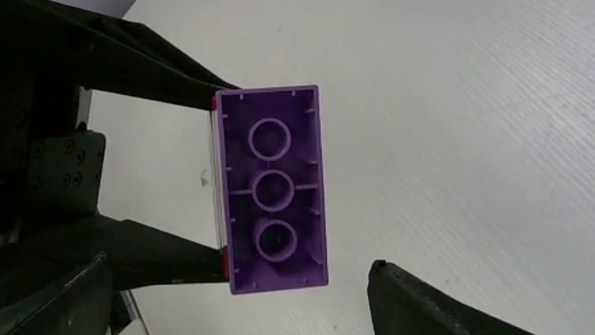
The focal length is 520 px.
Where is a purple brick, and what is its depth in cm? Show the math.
Position in the image: (267, 127)
Edges: (265, 88), (278, 289)
Apparent span = √((278 - 265)² + (289 - 88)²) = 201 px
Actual span ≈ 6.2 cm
Depth = focal length × actual span / apparent span = 520 × 6.2 / 201 = 16.0 cm
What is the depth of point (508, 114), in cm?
36.2
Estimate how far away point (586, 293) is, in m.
0.312
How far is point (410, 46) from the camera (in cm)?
41.7
